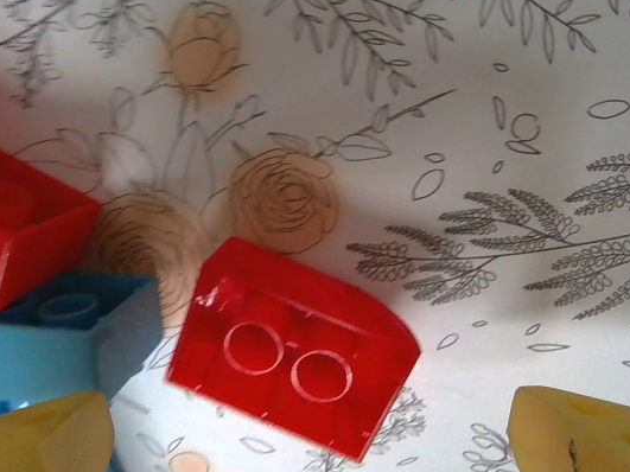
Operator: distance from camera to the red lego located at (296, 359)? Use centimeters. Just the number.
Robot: 10.2
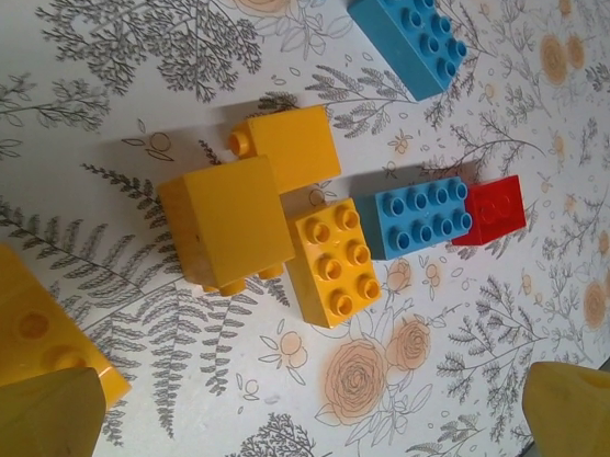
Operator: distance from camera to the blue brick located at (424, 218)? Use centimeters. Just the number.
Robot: 21.1
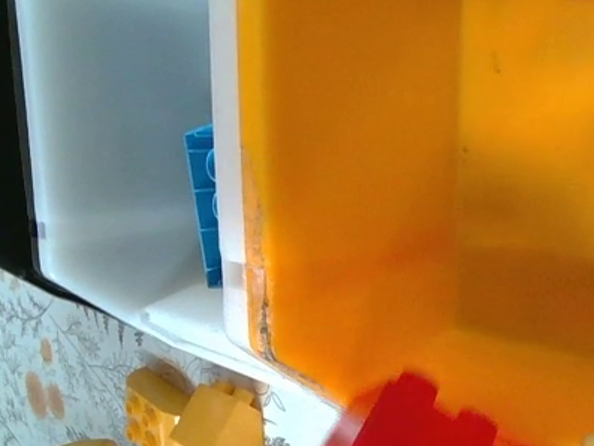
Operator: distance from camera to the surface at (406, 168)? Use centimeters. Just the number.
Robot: 15.8
